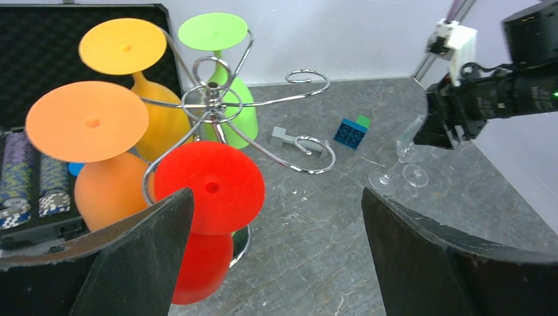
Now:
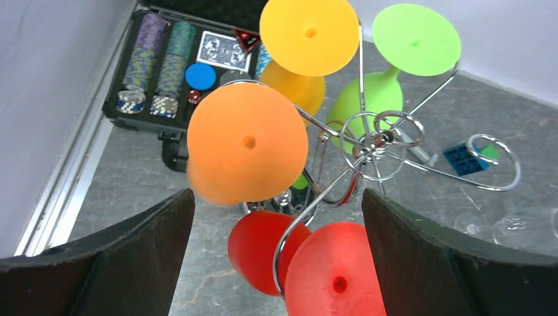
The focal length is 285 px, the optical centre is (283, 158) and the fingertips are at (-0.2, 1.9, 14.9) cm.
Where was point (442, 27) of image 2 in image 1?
[230, 19]
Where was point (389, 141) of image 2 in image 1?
[214, 88]
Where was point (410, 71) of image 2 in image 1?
[217, 48]
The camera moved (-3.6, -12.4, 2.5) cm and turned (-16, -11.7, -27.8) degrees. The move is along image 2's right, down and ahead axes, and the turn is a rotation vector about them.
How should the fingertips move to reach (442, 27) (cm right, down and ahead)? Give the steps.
Match in image 1: (230, 19)
Lens distortion: small
With the camera's turn undone = (230, 19) rotated by (16, 11.7, 27.8) degrees = (390, -94)
Shift in y = -94 - 27 = -121 px
Pixels from centre = -94 - 158 = -252 px
Depth = (focal length × move down - pixels from centre × move ahead) / shift = (285 × (-12.4) - (-252) × 2.5) / (-121) = (-3534 - (-630)) / (-121) = -2904 / (-121) = 24.0 cm
Right of the camera ≈ 13.6 cm
Down from the camera ≈ -11.2 cm
Offset = (right, down, depth) - fingertips = (13.6, -11.2, 24.0) - (-0.2, 1.9, 14.9) = (13.8, -13.1, 9.1) cm
If I closed now, would that point be between the fingertips? no
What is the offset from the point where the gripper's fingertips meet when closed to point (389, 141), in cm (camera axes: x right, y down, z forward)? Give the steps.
Match in image 1: (214, 88)
Lens distortion: small
With the camera's turn undone = (214, 88) rotated by (16, 11.7, 27.8) degrees = (332, -14)
Shift in y = -14 - 141 = -155 px
Pixels from centre = -14 - 158 = -172 px
Depth = (focal length × move down - pixels from centre × move ahead) / shift = (285 × (-12.4) - (-172) × 2.5) / (-155) = (-3534 - (-430)) / (-155) = -3104 / (-155) = 20.0 cm
Right of the camera = (x - centre x) × depth / focal length = (389 - 283) × 20.0 / 285 = 7.4 cm
Down from the camera = (y - centre y) × depth / focal length = (141 - 158) × 20.0 / 285 = -1.2 cm
Offset = (right, down, depth) - fingertips = (7.4, -1.2, 20.0) - (-0.2, 1.9, 14.9) = (7.6, -3.1, 5.1) cm
If I closed now, would that point be between the fingertips? no
